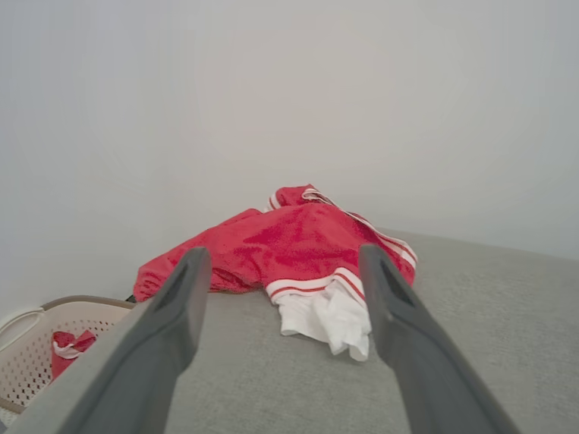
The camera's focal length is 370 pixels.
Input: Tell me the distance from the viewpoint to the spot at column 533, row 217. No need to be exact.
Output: Around 622mm.
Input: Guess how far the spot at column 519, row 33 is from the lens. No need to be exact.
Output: Its depth is about 506mm.
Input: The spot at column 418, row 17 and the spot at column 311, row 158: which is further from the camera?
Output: My answer is the spot at column 311, row 158.
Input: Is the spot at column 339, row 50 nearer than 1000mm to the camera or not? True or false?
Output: true
